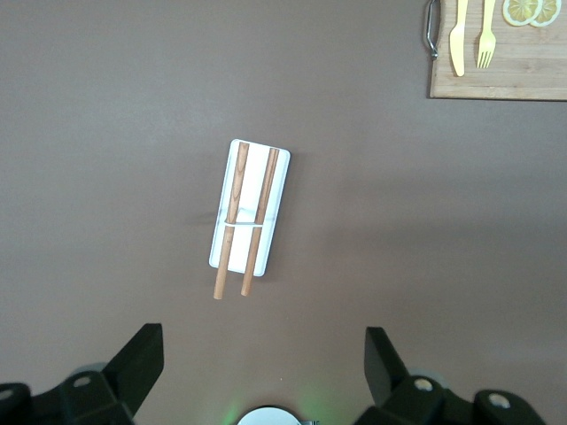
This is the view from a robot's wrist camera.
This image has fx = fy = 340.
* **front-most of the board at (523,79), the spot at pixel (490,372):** the board at (523,79)
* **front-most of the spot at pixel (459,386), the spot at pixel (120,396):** the spot at pixel (120,396)
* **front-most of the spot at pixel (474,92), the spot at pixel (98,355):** the spot at pixel (474,92)
